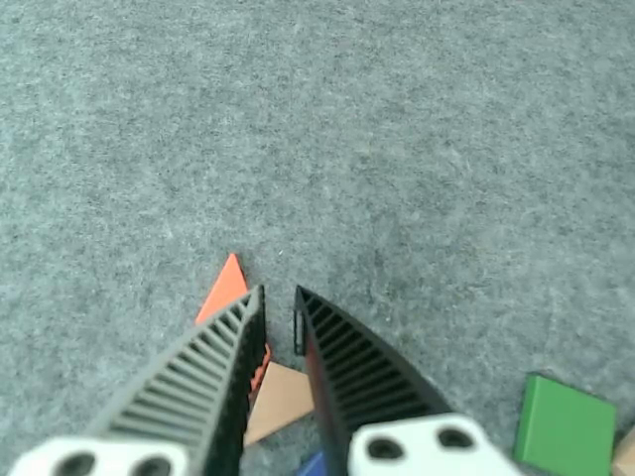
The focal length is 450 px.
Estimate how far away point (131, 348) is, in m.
0.19
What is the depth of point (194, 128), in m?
0.23
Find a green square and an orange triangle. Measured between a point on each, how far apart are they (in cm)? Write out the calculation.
Green square: pixel (564, 431), depth ≈ 18.2 cm
Orange triangle: pixel (226, 288), depth ≈ 19.0 cm
Difference in the image plane ≈ 14.9 cm
Depth difference = 19.0 − 18.2 = 0.8 cm
Total distance = √(difference in the image plane² + depth difference²) = √(14.9² + 0.8²) = 14.9 cm
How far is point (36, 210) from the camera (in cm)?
20.6
